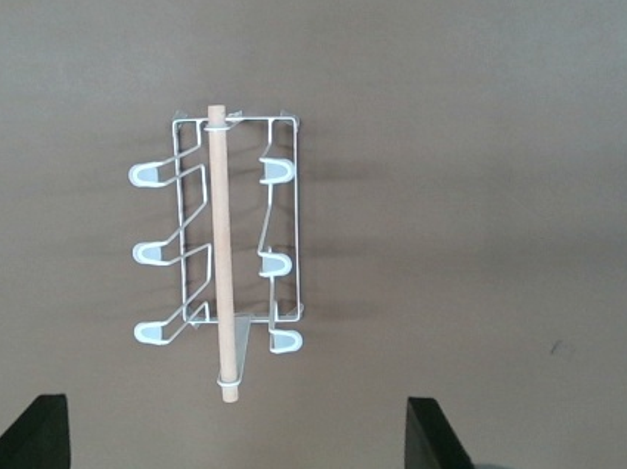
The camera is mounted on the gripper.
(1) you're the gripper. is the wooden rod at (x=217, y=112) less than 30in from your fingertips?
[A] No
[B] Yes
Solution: B
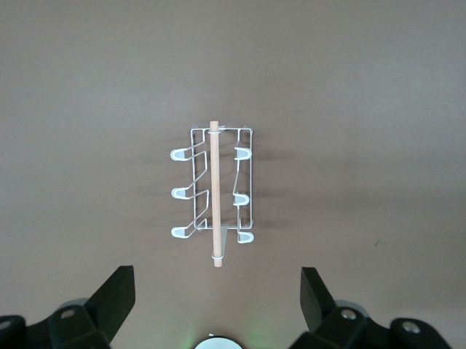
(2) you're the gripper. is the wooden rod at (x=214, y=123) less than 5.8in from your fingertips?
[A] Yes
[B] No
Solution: B
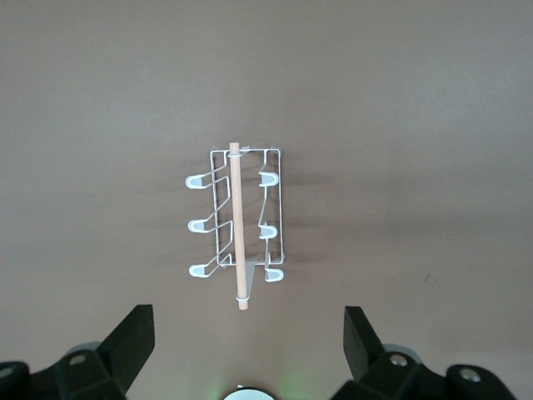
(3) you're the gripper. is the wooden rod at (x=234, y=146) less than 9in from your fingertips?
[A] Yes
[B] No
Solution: B
